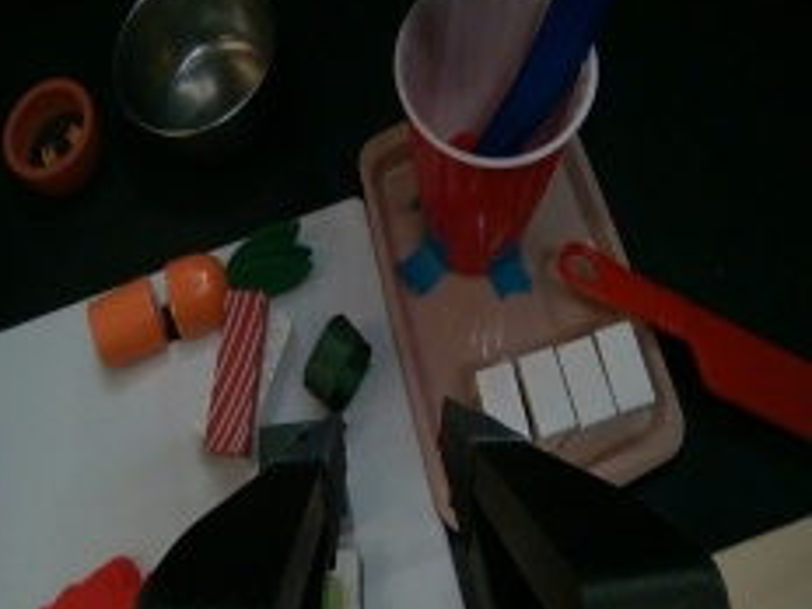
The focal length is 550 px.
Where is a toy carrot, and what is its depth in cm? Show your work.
Position in the image: (176, 309)
Edge pixels: (96, 335), (310, 249)
Apparent span = √((310 - 96)² + (335 - 249)²) = 231 px
Actual span ≈ 13.3 cm
Depth = focal length · actual span / apparent span = 550 · 13.3 / 231 = 31.7 cm
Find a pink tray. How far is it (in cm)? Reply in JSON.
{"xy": [582, 449], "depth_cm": 30.7}
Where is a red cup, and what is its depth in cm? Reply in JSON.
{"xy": [488, 99], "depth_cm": 32.5}
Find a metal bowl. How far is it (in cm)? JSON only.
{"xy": [197, 43], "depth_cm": 40.7}
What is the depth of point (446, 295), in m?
0.346
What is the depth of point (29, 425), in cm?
34.3
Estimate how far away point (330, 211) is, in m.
0.371
